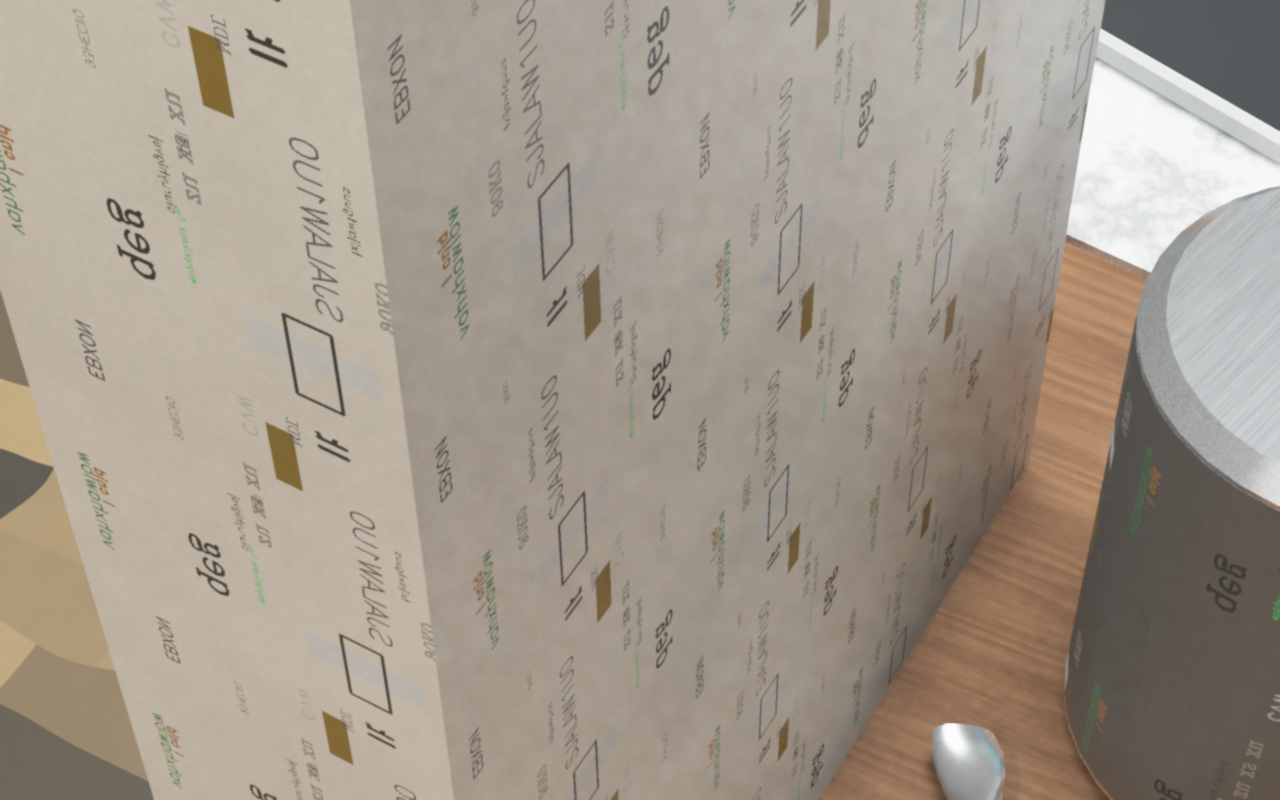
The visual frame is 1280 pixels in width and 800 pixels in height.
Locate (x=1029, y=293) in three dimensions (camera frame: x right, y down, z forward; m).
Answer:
(0.070, -0.019, 0.465)

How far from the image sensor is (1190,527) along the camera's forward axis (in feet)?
1.324

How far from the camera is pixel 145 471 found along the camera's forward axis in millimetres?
286

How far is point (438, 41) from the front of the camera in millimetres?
224

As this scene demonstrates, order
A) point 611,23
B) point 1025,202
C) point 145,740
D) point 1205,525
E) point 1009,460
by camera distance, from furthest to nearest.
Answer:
point 1009,460, point 1025,202, point 1205,525, point 145,740, point 611,23

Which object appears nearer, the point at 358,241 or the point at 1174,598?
the point at 358,241

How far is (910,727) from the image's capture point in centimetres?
48.6

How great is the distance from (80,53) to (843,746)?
0.901 ft

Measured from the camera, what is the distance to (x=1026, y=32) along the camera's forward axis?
1.292ft

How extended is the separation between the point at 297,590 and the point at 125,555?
2.9cm

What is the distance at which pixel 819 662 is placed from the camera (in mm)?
434

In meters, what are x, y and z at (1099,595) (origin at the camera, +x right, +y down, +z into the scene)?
(0.080, 0.034, 0.446)

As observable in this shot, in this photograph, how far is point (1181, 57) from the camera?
587mm

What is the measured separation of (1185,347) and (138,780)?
96.1 centimetres

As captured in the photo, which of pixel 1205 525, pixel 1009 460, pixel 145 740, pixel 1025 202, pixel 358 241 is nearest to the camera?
pixel 358 241

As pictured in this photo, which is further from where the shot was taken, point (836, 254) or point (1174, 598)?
point (1174, 598)

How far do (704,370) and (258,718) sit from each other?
7.0 centimetres

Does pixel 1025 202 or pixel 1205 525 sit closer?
pixel 1205 525

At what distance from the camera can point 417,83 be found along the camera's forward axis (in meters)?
0.224

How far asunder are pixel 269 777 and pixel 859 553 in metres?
0.134

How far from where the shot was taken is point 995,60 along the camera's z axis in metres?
0.384

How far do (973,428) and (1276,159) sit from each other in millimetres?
147

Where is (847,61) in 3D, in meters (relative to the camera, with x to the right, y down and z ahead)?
(0.026, -0.043, 0.324)
